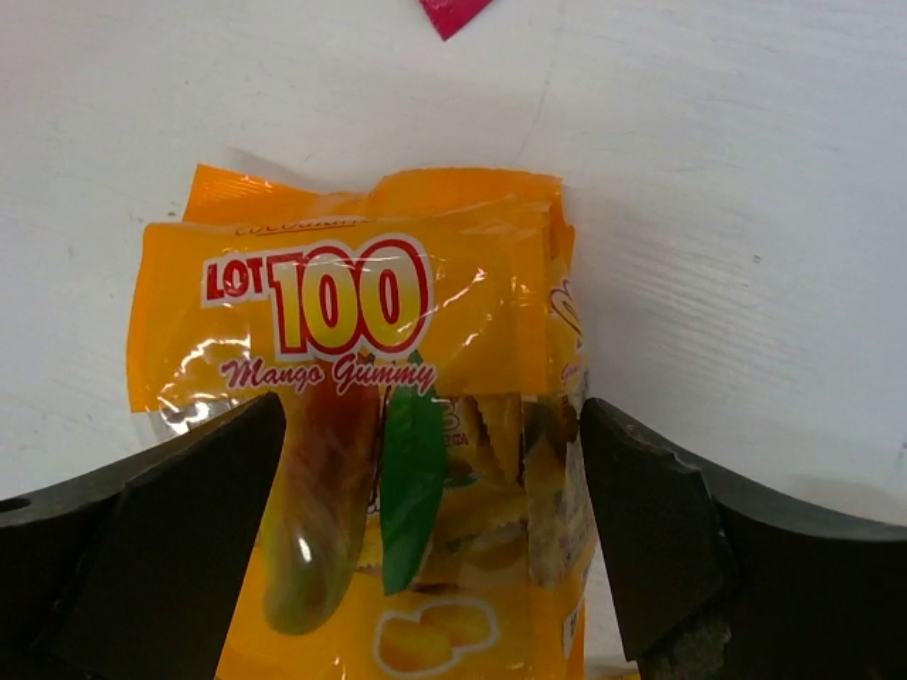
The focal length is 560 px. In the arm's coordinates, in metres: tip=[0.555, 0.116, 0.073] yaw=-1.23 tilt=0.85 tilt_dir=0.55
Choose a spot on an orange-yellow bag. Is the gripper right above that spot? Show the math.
Orange-yellow bag: at (404, 312)
Going straight down, the gripper lands at: (430, 410)
Error right in the image ≈ -0.002 m
Error up in the image ≈ 0.026 m
Image right, in the arm's axes = (cos(yaw), sin(yaw)) = (cos(-1.23), sin(-1.23)) = (0.334, -0.942)
Image up, in the arm's axes = (-sin(yaw), cos(yaw)) = (0.942, 0.334)
Move = error right × image right + error up × image up = -0.002 × (0.334, -0.942) + 0.026 × (0.942, 0.334) = (0.024, 0.011) m
Target = tip + move = (0.555, 0.116) + (0.024, 0.011) = (0.579, 0.127) m
Distance to move = √(0.024² + 0.011²) = 0.026 m
Lined up (within 0.02 m)? 0.026 ≥ 0.02, so no
